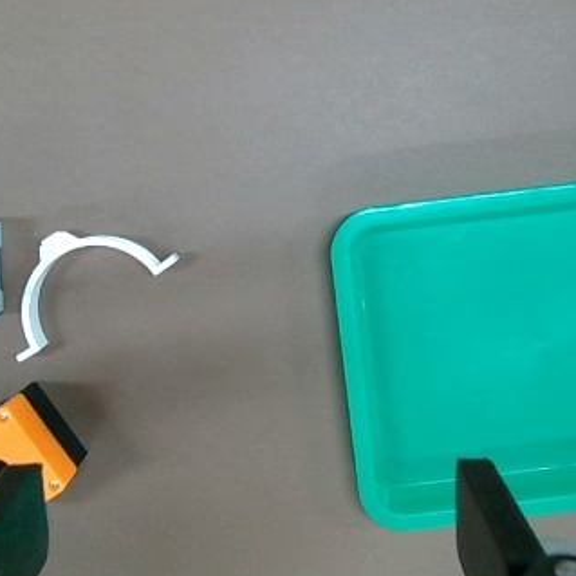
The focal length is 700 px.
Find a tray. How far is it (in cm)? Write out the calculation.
Pixel: (564, 333)
Endpoints: (536, 189), (574, 510)
Size in pixels = √((574 − 536)² + (510 − 189)²) = 323 px
Physical size ≈ 26.2 cm
Depth = focal length × physical size / size in pixels = 700 × 26.2 / 323 = 56.8 cm
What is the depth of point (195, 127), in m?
0.558
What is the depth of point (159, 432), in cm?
58.0
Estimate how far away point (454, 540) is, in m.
0.589
